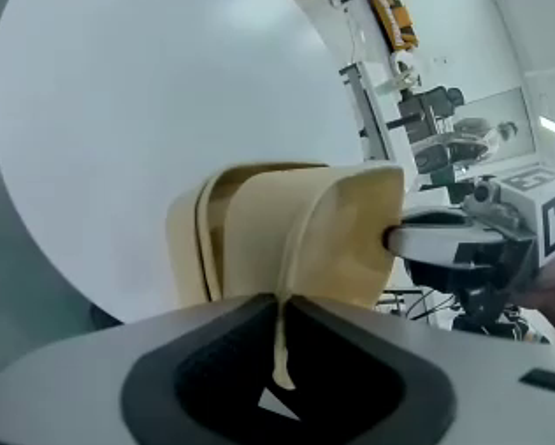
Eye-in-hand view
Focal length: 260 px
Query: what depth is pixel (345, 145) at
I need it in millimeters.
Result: Approximately 400 millimeters.
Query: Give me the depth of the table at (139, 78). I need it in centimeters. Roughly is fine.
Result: Looks like 16 centimeters.
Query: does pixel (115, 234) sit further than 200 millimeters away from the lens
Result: No
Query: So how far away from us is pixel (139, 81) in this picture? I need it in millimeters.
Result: It's roughly 162 millimeters from the lens.
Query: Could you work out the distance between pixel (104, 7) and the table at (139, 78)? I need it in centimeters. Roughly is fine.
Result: ~6 centimeters
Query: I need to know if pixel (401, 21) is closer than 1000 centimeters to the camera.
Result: Yes
